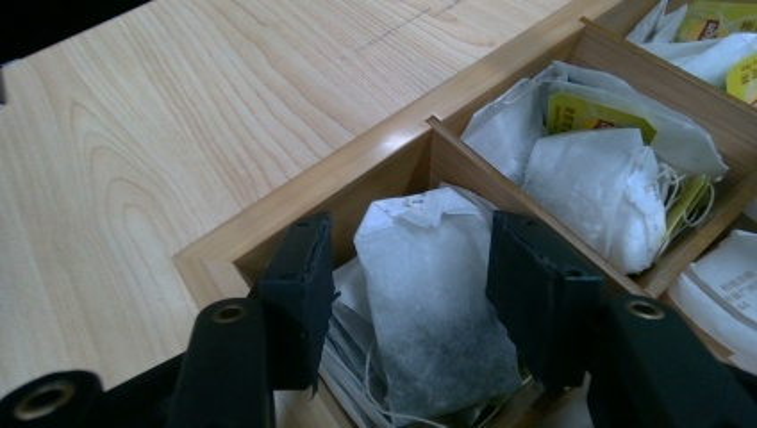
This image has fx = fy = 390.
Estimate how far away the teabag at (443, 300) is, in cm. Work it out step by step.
Physical size ≈ 3.1 cm
Endpoints: (371, 315), (485, 293)
Size in pixels = √((485 - 371)² + (315 - 293)²) = 116 px
Distance from the camera = focal length × physical size / size in pixels = 390 × 3.1 / 116 = 10.4 cm
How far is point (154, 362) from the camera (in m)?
0.158
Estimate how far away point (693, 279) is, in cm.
9.0
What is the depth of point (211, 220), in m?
0.190
